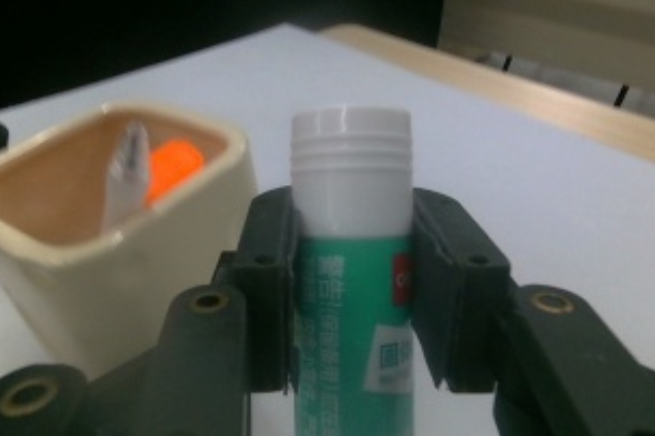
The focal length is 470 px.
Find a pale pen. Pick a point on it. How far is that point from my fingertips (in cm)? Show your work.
Where the fingertips would meet: pixel (345, 225), depth ≈ 11.2 cm
Pale pen: pixel (126, 171), depth ≈ 12.3 cm
Ahead = object depth − fingertip depth = 12.3 − 11.2 = 1.1 cm
Right of the fingertips ≈ -5.6 cm
Down from the fingertips ≈ -1.3 cm
Distance = √(ahead² + right² + down²) = √(1.1² + (-5.6)² + (-1.3)²) = 5.9 cm
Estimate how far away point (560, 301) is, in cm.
7.0
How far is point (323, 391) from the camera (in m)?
0.090
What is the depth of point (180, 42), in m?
0.824
